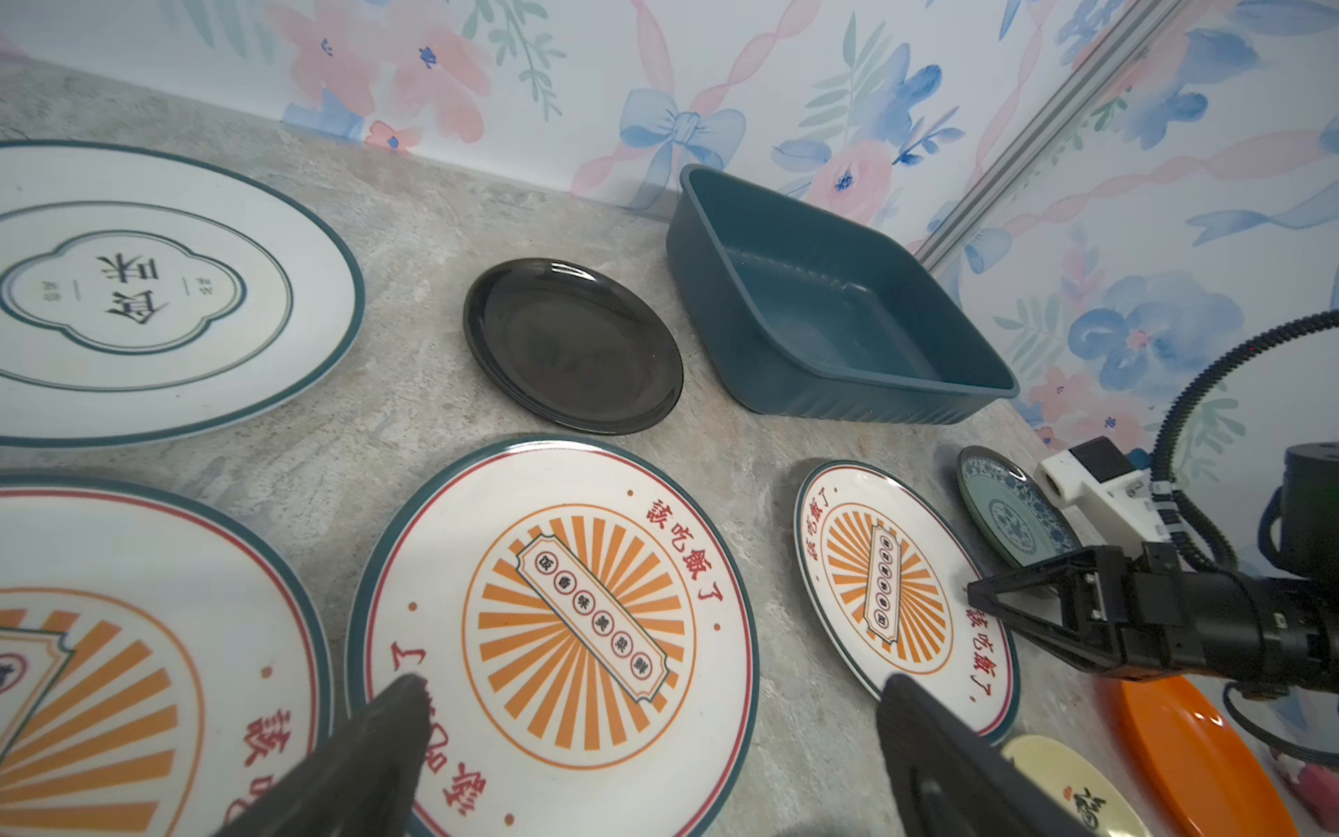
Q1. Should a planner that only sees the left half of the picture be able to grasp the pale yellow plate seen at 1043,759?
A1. no

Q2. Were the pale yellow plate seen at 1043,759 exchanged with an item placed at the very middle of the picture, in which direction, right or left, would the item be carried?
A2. right

